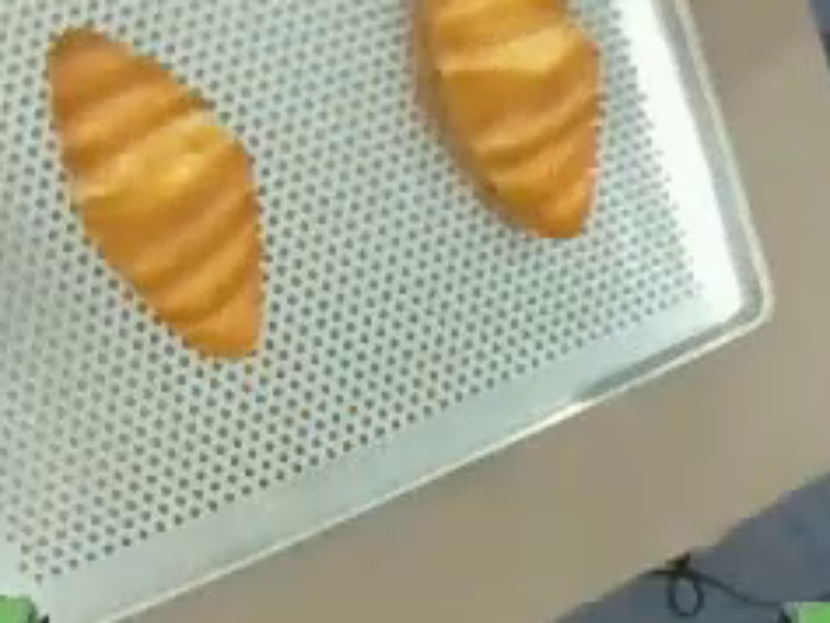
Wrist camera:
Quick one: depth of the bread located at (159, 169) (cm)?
approximately 47.8 centimetres
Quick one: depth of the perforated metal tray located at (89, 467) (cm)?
approximately 51.9 centimetres
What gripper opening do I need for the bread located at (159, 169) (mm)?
approximately 69 millimetres
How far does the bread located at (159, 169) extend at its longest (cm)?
approximately 13.0 centimetres
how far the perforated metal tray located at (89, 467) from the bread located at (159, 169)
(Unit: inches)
approximately 5.3 inches
